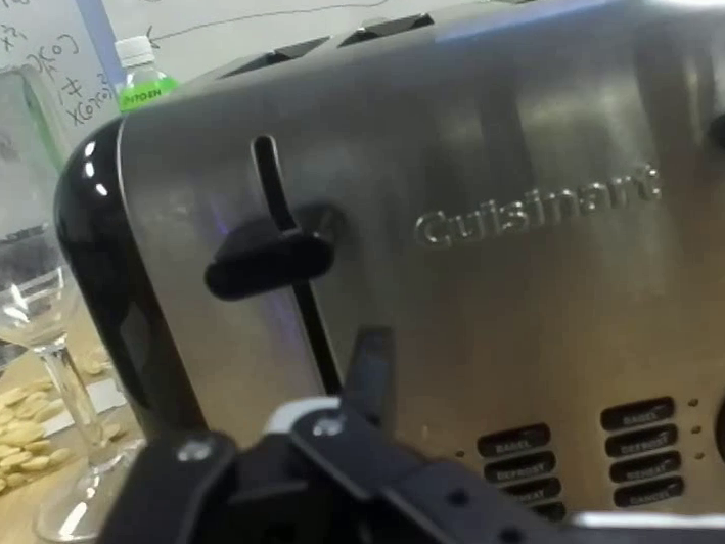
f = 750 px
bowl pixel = not visible
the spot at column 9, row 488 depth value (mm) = 443
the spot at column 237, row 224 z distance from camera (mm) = 215
